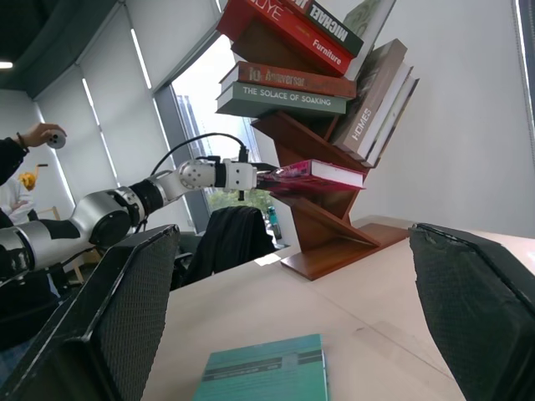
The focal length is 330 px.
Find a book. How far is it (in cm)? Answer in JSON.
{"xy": [247, 73], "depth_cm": 56.3}
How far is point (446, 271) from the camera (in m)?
0.080
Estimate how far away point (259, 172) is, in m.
0.647
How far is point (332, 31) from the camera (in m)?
0.622
